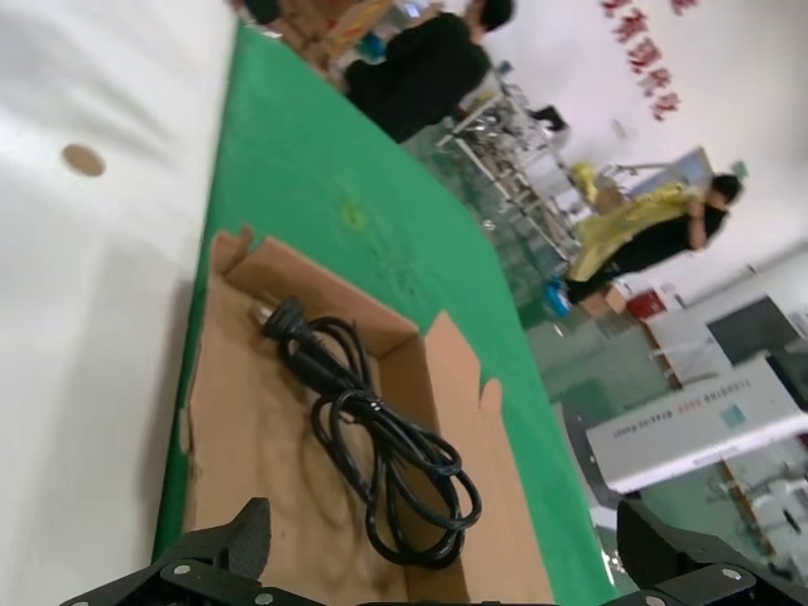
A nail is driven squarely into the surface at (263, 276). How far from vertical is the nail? 88 degrees
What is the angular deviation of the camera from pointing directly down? 62 degrees
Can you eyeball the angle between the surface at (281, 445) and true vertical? 89 degrees
